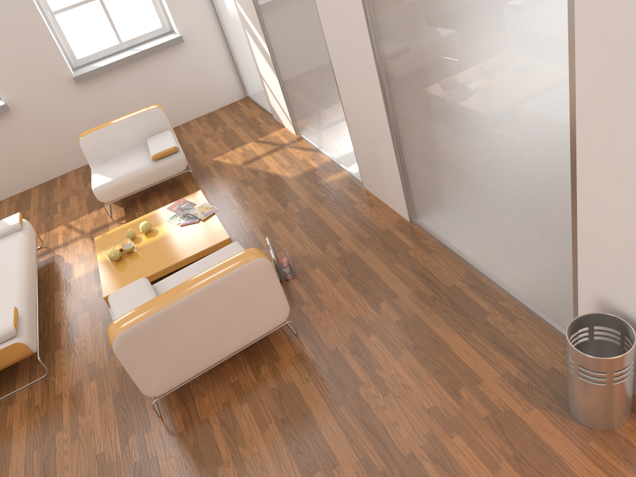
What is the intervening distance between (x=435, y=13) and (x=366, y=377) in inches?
71.9

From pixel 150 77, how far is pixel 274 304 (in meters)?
4.62

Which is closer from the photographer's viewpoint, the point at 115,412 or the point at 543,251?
the point at 543,251

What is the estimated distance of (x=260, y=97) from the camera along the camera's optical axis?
6571 millimetres

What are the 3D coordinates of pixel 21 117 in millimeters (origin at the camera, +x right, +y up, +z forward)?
(-3385, 1386, 6286)

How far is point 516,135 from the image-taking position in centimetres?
239

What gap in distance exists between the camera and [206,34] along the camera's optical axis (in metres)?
6.69

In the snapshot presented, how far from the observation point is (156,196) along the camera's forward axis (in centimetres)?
547

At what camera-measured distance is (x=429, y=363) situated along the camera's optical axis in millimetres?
2860

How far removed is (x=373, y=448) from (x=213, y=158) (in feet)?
13.2

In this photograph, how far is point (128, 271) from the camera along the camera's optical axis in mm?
4135

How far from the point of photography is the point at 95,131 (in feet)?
18.2

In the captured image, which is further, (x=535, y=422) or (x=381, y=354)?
(x=381, y=354)

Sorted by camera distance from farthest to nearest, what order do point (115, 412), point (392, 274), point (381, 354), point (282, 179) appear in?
point (282, 179)
point (392, 274)
point (115, 412)
point (381, 354)

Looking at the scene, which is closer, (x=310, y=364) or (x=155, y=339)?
(x=155, y=339)

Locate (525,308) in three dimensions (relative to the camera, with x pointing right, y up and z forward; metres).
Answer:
(1.12, -0.38, 2.98)

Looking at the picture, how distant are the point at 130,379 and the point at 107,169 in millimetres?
2716

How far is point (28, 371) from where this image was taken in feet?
12.2

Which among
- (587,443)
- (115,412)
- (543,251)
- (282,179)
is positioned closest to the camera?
(587,443)

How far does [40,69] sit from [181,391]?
4675mm

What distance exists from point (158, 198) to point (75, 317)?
1657 mm

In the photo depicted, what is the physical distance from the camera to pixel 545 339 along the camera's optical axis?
2785mm

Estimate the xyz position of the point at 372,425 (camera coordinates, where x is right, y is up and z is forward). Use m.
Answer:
(0.26, -0.90, 2.65)
